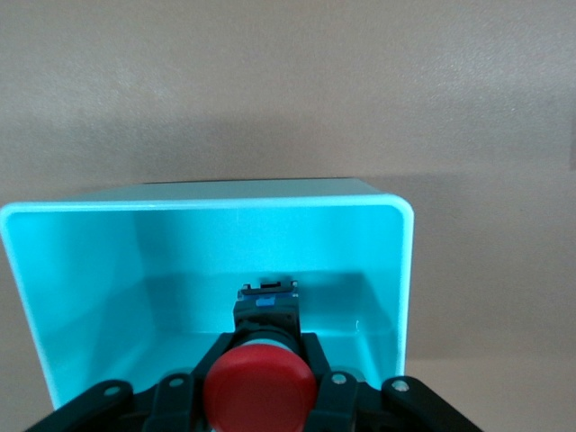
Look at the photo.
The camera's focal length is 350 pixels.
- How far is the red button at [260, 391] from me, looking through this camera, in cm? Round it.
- roughly 11 cm
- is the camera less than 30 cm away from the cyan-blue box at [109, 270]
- yep
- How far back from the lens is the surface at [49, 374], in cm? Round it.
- roughly 14 cm
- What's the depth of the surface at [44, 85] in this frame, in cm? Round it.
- roughly 18 cm
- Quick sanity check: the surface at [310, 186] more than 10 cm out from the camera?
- yep
